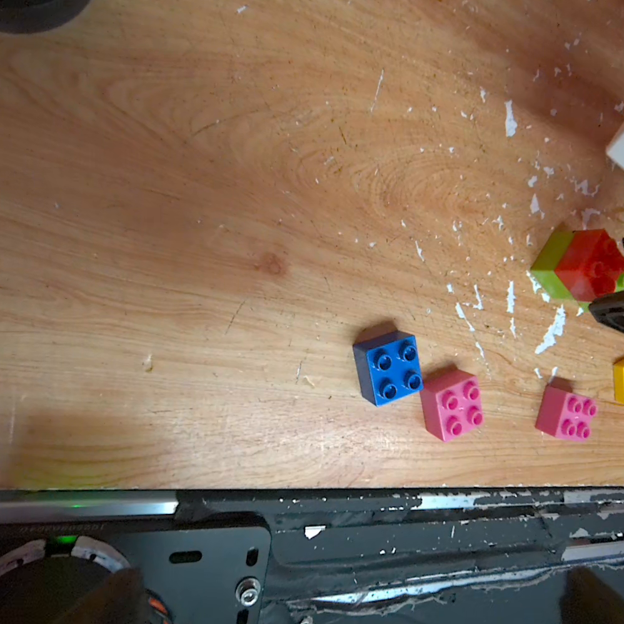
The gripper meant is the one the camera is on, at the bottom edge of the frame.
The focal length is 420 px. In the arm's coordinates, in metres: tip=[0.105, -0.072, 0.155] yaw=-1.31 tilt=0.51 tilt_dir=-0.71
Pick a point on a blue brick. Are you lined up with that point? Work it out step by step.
Blue brick: at (387, 356)
Spot straight below the gripper: (237, 403)
Offset right in the image ≈ 0.077 m
Offset up in the image ≈ 0.022 m
Image right, in the arm's axes = (cos(yaw), sin(yaw)) = (cos(-1.31), sin(-1.31)) = (0.258, -0.966)
Image up, in the arm's axes = (-sin(yaw), cos(yaw)) = (0.966, 0.258)
Move = offset right × image right + offset up × image up = 0.077 × (0.258, -0.966) + 0.022 × (0.966, 0.258) = (0.041, -0.069) m
New position = tip + move = (0.105, -0.072) + (0.041, -0.069) = (0.146, -0.141) m
Distance to move = √(0.041² + (-0.069)²) = 0.080 m
Lined up (within 0.02 m)? 0.080 ≥ 0.02, so no
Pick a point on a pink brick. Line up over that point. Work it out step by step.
Pink brick: at (450, 397)
Spot straight below the gripper: (237, 403)
Offset right in the image ≈ 0.119 m
Offset up in the image ≈ -0.006 m
Image right, in the arm's axes = (cos(yaw), sin(yaw)) = (cos(-1.31), sin(-1.31)) = (0.258, -0.966)
Image up, in the arm's axes = (-sin(yaw), cos(yaw)) = (0.966, 0.258)
Move = offset right × image right + offset up × image up = 0.119 × (0.258, -0.966) + (-0.006) × (0.966, 0.258) = (0.025, -0.117) m
New position = tip + move = (0.105, -0.072) + (0.025, -0.117) = (0.130, -0.189) m
Distance to move = √(0.025² + (-0.117)²) = 0.120 m
Lined up before moving (within 0.02 m)? 0.120 ≥ 0.02, so no
